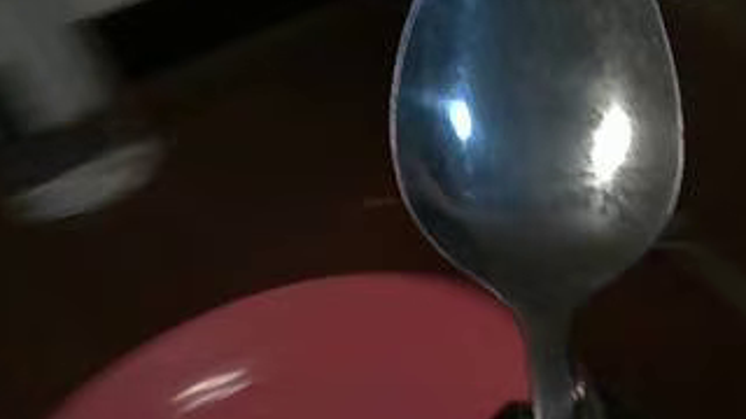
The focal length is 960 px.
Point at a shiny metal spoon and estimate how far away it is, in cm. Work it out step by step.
Pixel: (535, 84)
Opposite edges: (418, 225), (665, 225)
Apparent span = 665 − 418 = 247 px
Real span ≈ 3.1 cm
Distance from the camera = focal length × real span ÷ apparent span = 960 × 3.1 ÷ 247 = 12.0 cm
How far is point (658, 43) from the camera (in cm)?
12.6
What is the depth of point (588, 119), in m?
0.117
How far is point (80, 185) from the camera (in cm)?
48.3
